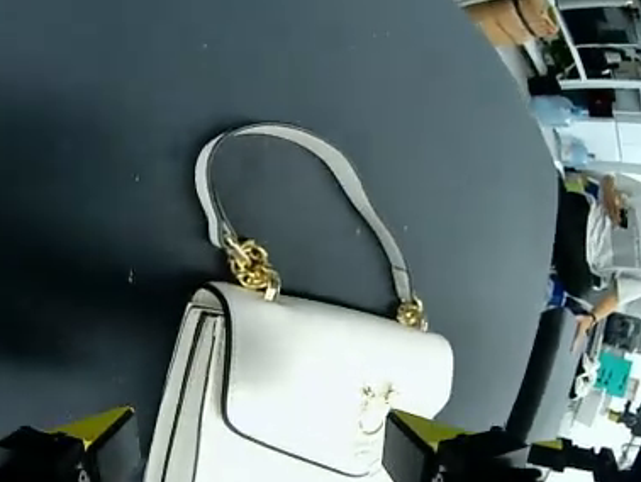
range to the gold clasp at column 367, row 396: 18.5 centimeters
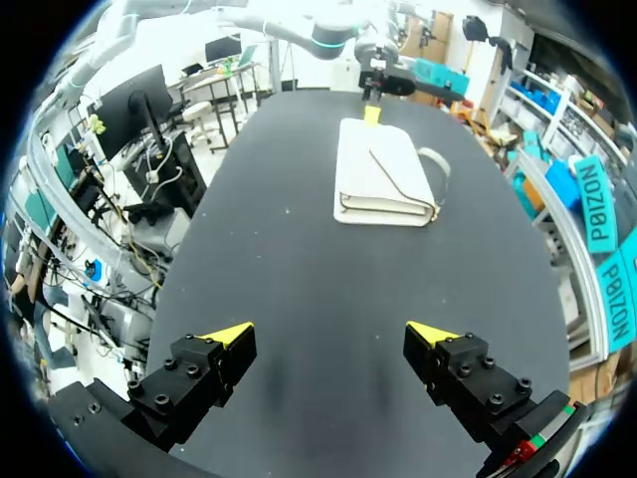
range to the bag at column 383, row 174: 26.0 centimeters
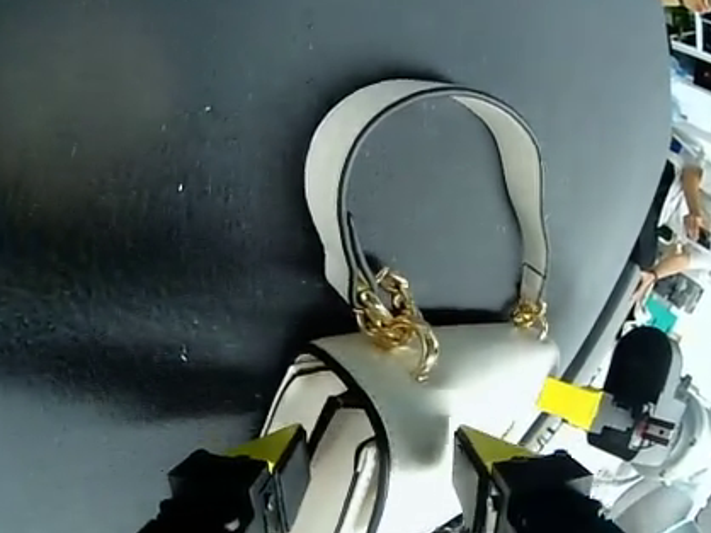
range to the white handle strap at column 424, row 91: 8.9 centimeters
